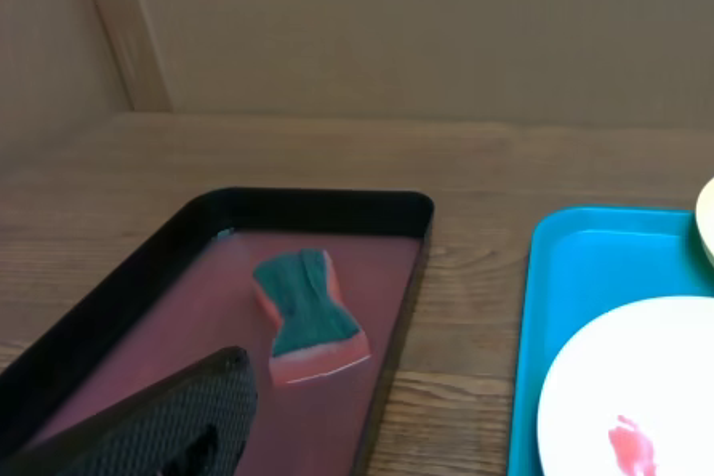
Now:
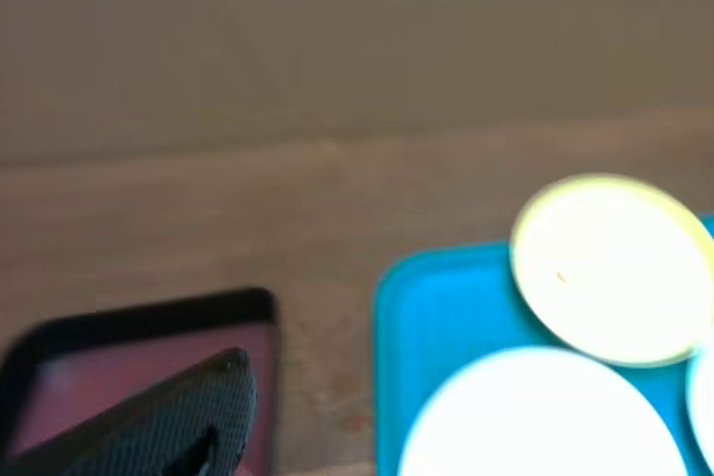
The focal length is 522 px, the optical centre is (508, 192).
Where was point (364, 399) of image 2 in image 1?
[506, 323]
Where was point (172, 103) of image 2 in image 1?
[369, 70]
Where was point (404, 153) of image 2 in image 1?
[572, 138]
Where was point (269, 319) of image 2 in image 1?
[419, 236]
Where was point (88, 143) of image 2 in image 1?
[294, 103]
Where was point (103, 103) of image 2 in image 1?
[315, 64]
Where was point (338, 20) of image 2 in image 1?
out of view
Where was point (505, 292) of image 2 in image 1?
[680, 255]
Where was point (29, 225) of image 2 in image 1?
[234, 151]
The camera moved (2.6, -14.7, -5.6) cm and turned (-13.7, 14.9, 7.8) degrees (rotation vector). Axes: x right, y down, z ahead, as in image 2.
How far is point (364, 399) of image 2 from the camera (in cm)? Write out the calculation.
Same point in image 1: (506, 323)
Lens distortion: small
With the camera's turn undone = (506, 323) rotated by (13.7, -14.9, -7.8) degrees = (379, 206)
Disparity in y = 206 - 399 = -193 px
Pixels from centre = 206 - 192 = 14 px
Depth = (focal length * move down - pixels from centre * move ahead) / disparity = (522 * (-14.7) - 14 * (-5.6)) / (-193) = (-7673.4 - (-78.4)) / (-193) = -7595 / (-193) = 39.4 cm
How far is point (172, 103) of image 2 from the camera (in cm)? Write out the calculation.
Same point in image 1: (369, 70)
Lens distortion: small
With the camera's turn undone = (369, 70) rotated by (13.7, -14.9, -7.8) degrees = (157, -62)
Disparity in y = -62 - 103 = -165 px
Pixels from centre = -62 - 192 = -254 px
Depth = (focal length * move down - pixels from centre * move ahead) / disparity = (522 * (-14.7) - (-254) * (-5.6)) / (-165) = (-7673.4 - 1422.4) / (-165) = -9095.8 / (-165) = 55.1 cm
